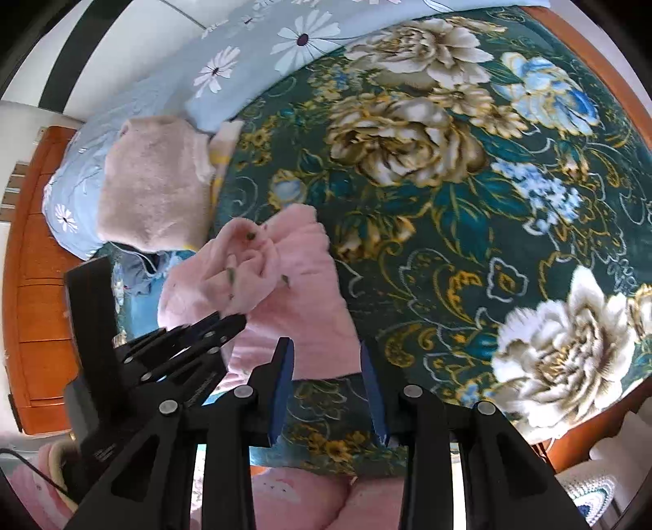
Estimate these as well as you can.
From the look of it, pixel <110, 327> is 77 mm from the camera.
The distance separating pixel <334, 157> and pixel <487, 308> is roughly 297 mm.
Between pixel <277, 102> and pixel <472, 256>, the one that comes first in depth is pixel <472, 256>.
As for pixel <310, 466> and pixel <487, 308>, the farther away is pixel <310, 466>.
Pixel <334, 157> is at a depth of 349 mm.
From where the picture was taken, pixel <480, 318> is about 254 mm away.
